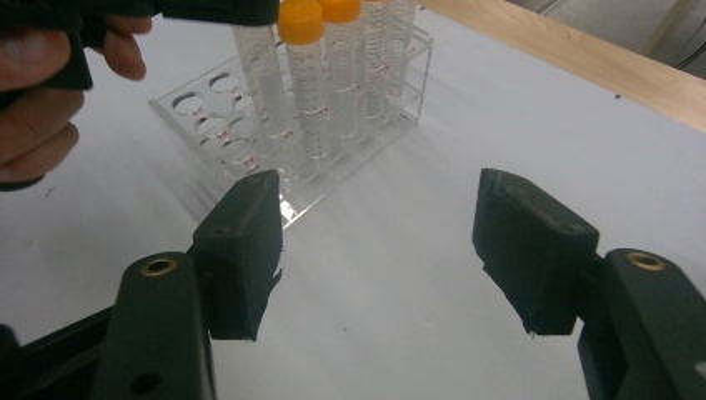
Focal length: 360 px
The spot at x=560, y=342 lies at roughly 191 mm from the camera.
Of the spot at x=102, y=165 and the spot at x=208, y=39, the more remote from the camera is the spot at x=208, y=39.
Relative to the camera, the spot at x=575, y=127 sits at a depth of 275 mm.
Checking the spot at x=44, y=164 against the spot at x=69, y=312, the farther from the camera turns out to be the spot at x=69, y=312.
The range from the camera to the spot at x=686, y=25 is 1215 mm.
The 3D distance between the spot at x=69, y=312 and the spot at x=575, y=127 comes to 362 mm.
